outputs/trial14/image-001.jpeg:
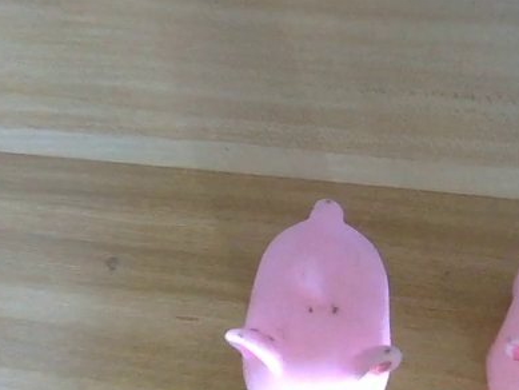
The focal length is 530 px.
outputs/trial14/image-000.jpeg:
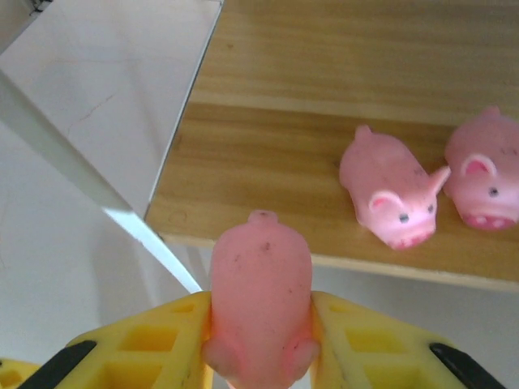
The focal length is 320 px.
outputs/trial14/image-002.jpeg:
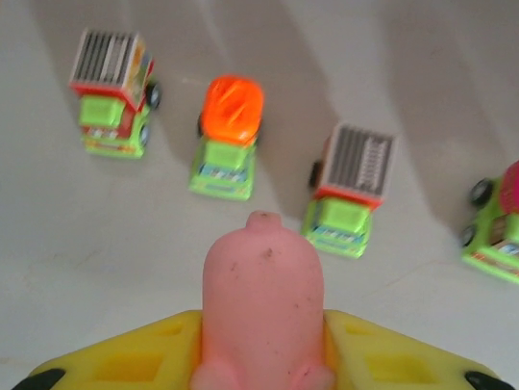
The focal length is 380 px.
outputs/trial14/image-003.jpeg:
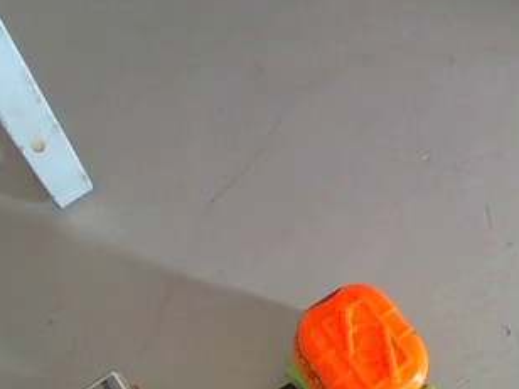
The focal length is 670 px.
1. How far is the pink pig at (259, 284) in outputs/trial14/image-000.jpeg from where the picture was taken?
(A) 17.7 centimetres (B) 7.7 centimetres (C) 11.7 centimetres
(B)
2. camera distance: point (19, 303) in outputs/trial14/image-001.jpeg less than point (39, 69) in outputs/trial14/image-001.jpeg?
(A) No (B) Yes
(B)
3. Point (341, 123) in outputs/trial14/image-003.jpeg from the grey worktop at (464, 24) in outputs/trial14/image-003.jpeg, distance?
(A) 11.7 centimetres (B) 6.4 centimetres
(B)
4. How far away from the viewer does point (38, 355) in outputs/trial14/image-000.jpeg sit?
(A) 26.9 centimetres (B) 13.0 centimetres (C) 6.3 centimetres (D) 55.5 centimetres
(A)
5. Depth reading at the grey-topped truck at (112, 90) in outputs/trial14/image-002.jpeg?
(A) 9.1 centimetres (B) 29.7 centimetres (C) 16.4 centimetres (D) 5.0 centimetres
(C)
